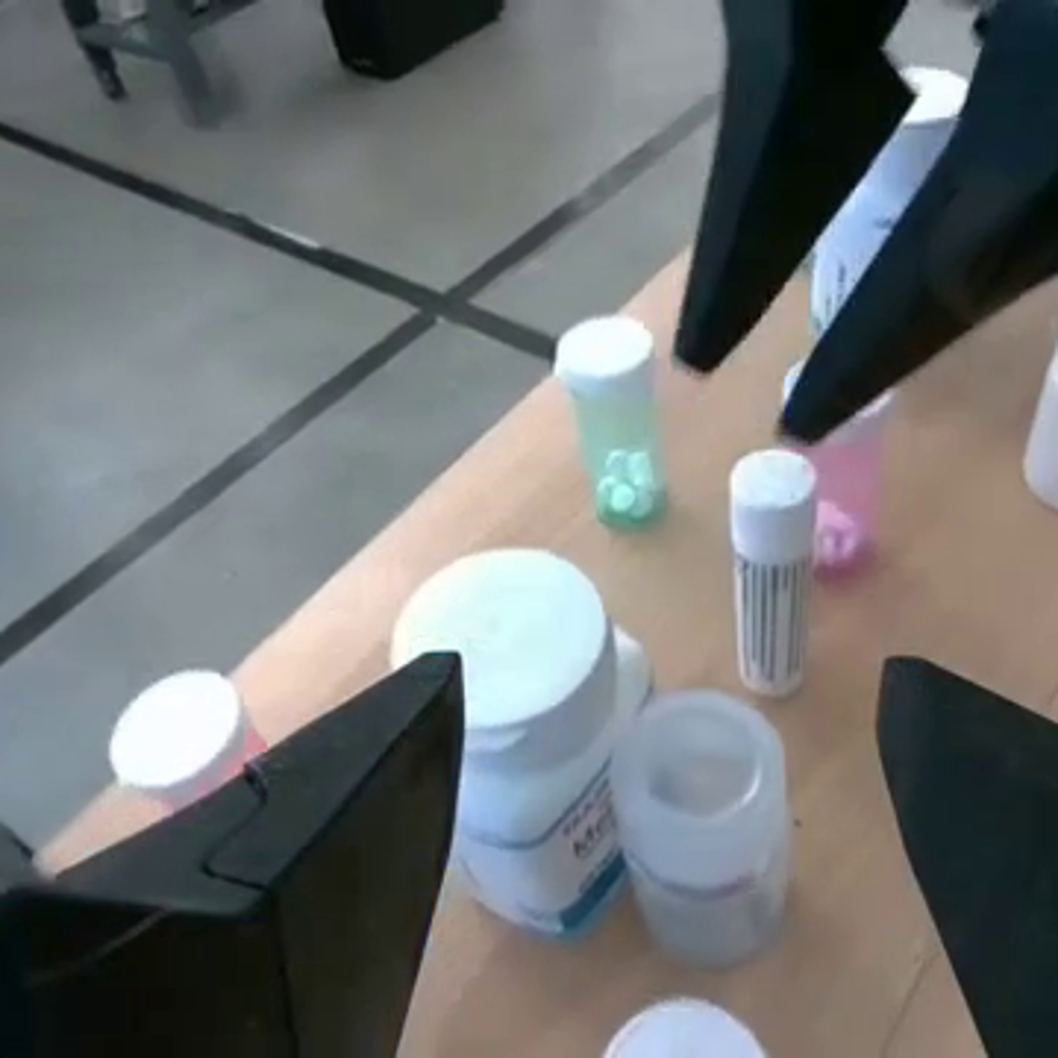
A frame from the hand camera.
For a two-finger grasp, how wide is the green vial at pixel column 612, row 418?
I'd estimate 2.3 centimeters.
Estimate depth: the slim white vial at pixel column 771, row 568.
Somewhere near 20.9 centimeters.
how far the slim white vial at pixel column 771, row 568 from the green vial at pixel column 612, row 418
Straight line: 7.9 centimeters.
